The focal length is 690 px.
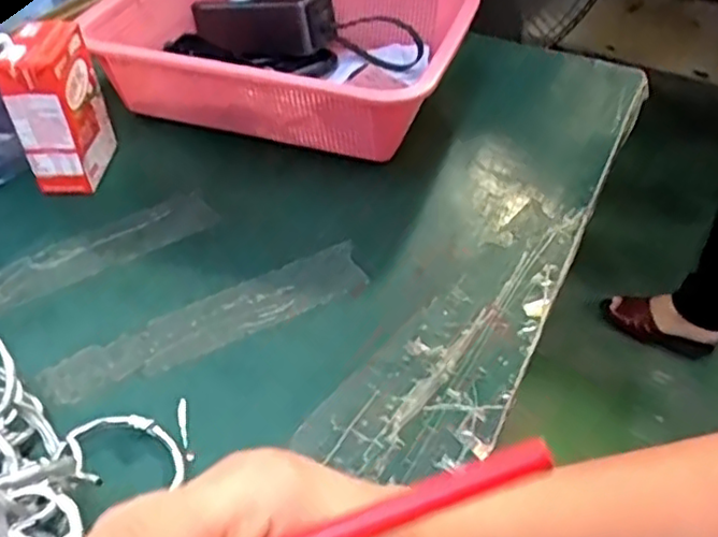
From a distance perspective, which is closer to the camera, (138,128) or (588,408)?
(138,128)

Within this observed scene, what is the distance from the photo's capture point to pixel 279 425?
0.376 m

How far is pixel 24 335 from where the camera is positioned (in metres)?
0.412

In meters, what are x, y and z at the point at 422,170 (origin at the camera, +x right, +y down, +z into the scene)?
(0.050, -0.077, 0.539)

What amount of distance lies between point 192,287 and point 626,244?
4.063 feet

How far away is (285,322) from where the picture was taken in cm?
43.0

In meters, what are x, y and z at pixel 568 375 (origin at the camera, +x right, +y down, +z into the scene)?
(0.381, 0.195, 1.260)

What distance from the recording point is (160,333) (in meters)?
0.422

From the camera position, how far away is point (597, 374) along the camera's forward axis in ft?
4.165

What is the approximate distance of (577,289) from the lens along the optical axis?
4.519 feet

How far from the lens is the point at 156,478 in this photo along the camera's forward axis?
356 millimetres

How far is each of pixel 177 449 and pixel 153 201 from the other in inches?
8.37

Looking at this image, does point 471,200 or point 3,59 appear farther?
point 471,200

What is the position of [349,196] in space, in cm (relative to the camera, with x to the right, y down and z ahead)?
(-0.7, -5.4, 51.1)

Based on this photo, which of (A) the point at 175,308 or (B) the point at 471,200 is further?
(B) the point at 471,200

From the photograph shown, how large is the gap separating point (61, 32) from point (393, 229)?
0.269 meters

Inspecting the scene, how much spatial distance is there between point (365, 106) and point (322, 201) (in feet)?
0.253

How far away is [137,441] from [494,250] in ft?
0.846

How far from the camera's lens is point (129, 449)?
1.199 ft

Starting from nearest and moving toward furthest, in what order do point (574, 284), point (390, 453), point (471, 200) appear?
point (390, 453) < point (471, 200) < point (574, 284)

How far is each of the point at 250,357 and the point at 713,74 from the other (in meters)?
1.934

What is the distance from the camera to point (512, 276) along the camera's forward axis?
458mm

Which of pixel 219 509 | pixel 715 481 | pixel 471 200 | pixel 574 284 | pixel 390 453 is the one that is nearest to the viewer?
pixel 219 509
